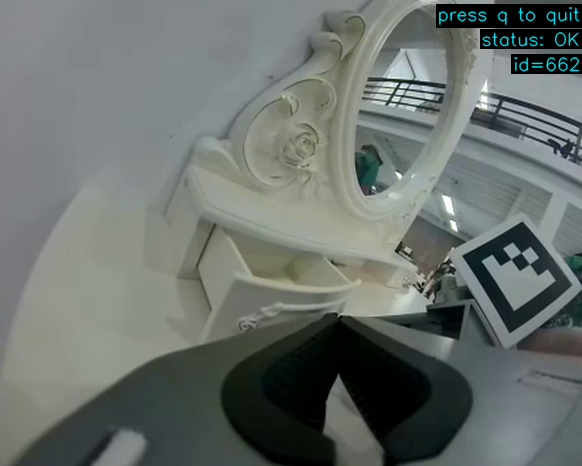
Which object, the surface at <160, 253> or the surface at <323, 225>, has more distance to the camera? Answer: surface at <323, 225>
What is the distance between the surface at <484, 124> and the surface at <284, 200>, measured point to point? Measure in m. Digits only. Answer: 3.702
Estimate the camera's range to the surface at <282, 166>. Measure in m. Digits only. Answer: 0.310
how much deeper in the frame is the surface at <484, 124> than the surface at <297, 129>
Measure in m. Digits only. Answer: 1.711
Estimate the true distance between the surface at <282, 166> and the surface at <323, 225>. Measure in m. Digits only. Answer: 0.172
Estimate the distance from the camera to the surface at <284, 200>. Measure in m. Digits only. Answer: 0.354
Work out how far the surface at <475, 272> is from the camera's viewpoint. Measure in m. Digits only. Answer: 0.083
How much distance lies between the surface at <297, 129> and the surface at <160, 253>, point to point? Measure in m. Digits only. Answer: 0.240
